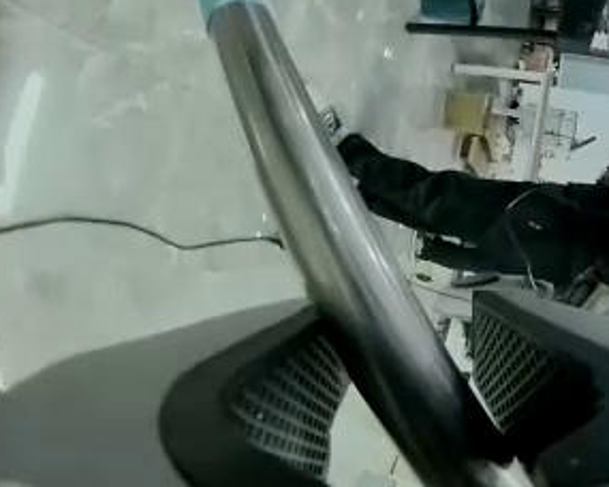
What depth would a depth sensor at the camera report for the spot at pixel (174, 107) (cm)? Tell me briefly.
I'd say 64.7 cm.
Say the depth of the spot at pixel (451, 114). (Unit: cm) Tell me briefly.
It's 205.0 cm away.
What's the z-distance of the spot at pixel (186, 24) from the camera (cm)? Tell me briefly.
About 57.7 cm.
How big is the depth gap between the spot at pixel (469, 77) and the spot at pixel (212, 127) (cm)? Tell me briefly.
Close to 134.6 cm.
Of the two, the spot at pixel (550, 13) and the spot at pixel (236, 169), which one is farther back? Tell me briefly.
That would be the spot at pixel (550, 13).
Taking depth into account, what's the distance between the spot at pixel (469, 77) and the spot at pixel (174, 107) (cm)? Tell me briefly.
About 235.1 cm, straight-line.
